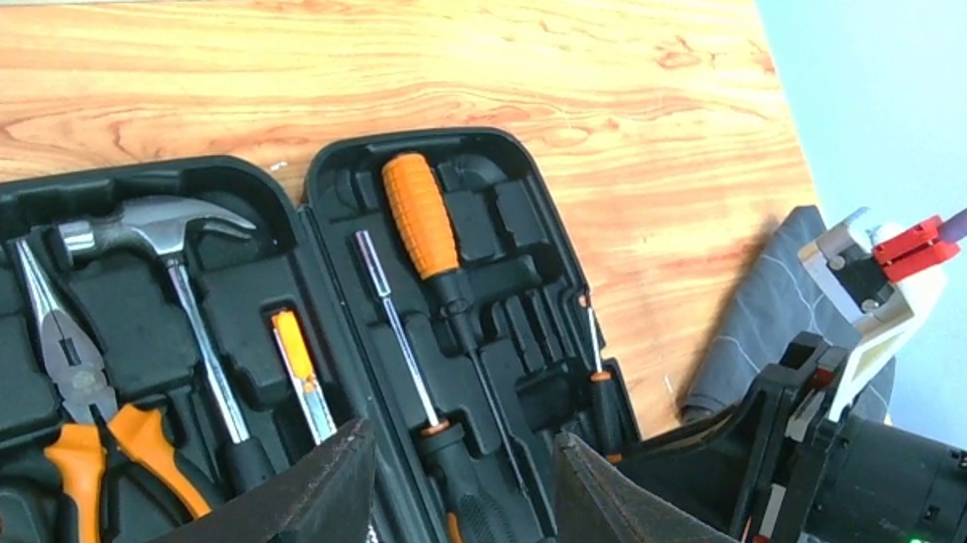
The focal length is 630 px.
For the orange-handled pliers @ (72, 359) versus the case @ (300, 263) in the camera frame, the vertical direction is down.
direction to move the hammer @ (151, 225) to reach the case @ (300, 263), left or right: right
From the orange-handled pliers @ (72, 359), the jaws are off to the right as seen in the photo.
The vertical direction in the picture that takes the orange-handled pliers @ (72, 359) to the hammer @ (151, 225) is up.
